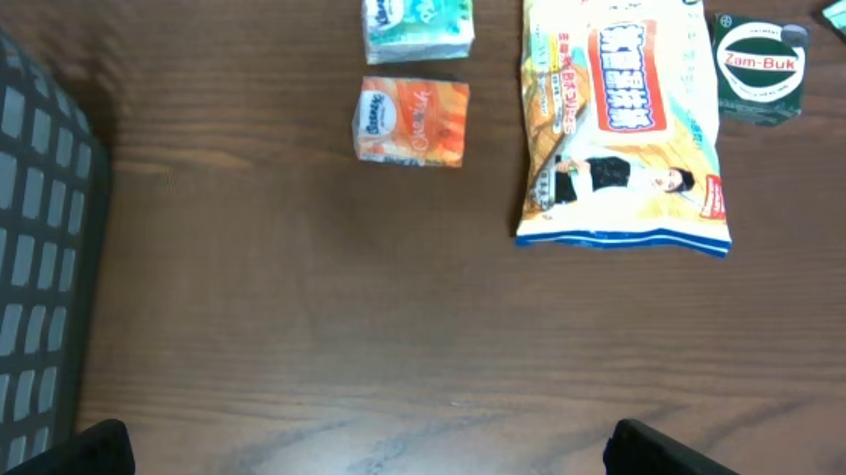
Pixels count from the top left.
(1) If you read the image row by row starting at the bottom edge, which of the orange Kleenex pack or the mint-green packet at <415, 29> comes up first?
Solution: The orange Kleenex pack.
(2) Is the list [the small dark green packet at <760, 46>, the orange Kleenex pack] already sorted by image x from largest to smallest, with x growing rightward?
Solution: Yes.
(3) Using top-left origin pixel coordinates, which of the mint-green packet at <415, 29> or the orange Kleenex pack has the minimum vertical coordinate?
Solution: The mint-green packet.
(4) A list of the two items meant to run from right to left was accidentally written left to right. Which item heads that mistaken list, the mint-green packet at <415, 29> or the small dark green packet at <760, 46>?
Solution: The mint-green packet.
